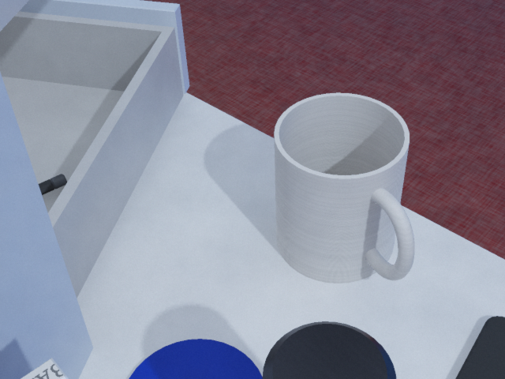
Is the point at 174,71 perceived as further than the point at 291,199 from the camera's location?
Yes

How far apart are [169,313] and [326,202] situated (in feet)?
0.423

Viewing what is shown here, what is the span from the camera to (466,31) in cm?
225.0

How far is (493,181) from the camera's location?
5.779ft

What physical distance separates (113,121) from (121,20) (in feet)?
0.431

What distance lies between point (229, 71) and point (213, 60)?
0.079 m

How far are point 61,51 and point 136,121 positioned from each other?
135mm

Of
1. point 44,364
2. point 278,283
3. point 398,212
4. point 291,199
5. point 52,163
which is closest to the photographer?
point 44,364

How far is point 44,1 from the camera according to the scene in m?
0.589

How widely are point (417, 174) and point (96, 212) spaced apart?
55.57 inches

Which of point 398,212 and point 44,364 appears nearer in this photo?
point 44,364

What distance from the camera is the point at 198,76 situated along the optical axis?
2132 mm

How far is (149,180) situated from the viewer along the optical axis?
0.563 metres

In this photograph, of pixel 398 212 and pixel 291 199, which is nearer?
pixel 398 212

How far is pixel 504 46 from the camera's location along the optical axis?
218.2 centimetres

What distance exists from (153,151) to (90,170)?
0.114 metres

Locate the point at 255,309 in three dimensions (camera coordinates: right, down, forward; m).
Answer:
(0.002, 0.078, 0.470)

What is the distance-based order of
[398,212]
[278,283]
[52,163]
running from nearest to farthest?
1. [398,212]
2. [278,283]
3. [52,163]

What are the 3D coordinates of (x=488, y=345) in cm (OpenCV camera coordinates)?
(14.3, 9.4, 43.4)

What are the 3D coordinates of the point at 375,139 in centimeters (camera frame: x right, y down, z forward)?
(8.4, -3.4, 48.5)

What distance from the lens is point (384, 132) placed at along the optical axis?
474 mm

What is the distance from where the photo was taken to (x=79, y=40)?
598 millimetres

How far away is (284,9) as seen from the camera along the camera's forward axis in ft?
7.851
